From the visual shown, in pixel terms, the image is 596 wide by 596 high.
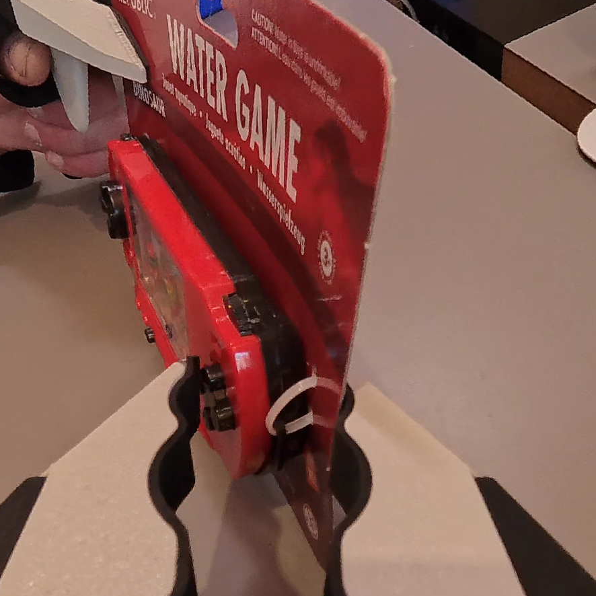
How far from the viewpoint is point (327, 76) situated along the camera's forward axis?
112 millimetres

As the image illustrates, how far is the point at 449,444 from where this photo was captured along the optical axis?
0.621 ft

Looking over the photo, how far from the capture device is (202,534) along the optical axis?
0.186m

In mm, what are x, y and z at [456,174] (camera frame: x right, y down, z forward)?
(77, -56, 296)

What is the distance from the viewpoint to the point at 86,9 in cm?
23.1

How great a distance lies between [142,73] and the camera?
21.9cm

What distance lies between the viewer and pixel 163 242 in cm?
17.3

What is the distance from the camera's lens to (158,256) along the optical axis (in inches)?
7.20

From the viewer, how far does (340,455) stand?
10.3 cm

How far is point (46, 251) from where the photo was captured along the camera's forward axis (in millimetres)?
352
